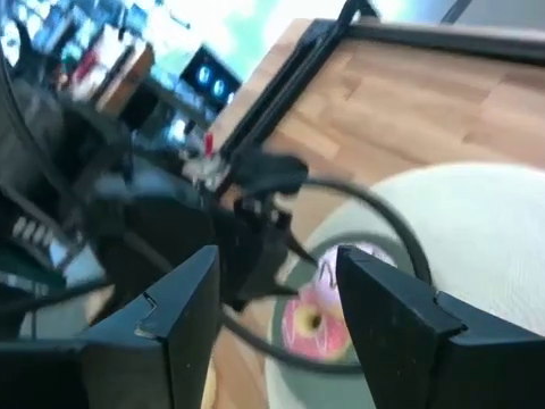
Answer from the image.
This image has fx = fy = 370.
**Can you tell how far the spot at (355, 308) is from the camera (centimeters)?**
It's 9.4cm away.

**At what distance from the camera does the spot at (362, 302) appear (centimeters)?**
It's roughly 9.0cm from the lens.

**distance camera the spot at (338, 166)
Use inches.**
Depth: 19.4in.

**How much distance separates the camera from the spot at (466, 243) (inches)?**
The spot at (466, 243) sits about 13.8in away.

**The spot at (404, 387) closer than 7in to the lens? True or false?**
True

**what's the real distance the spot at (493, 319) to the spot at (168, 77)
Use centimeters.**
It comes to 221.2cm.

